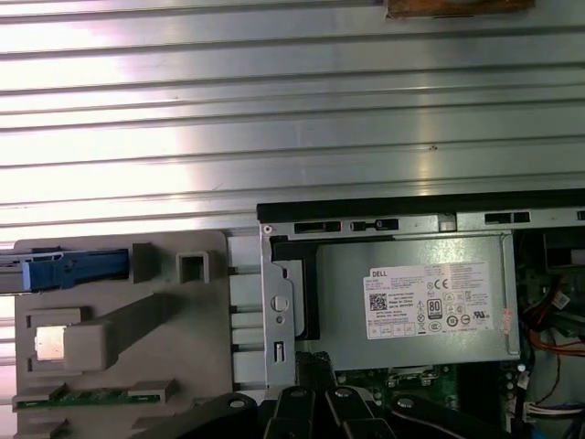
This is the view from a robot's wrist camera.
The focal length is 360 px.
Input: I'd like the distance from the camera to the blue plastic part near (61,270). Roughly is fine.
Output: Estimated at 9 inches.
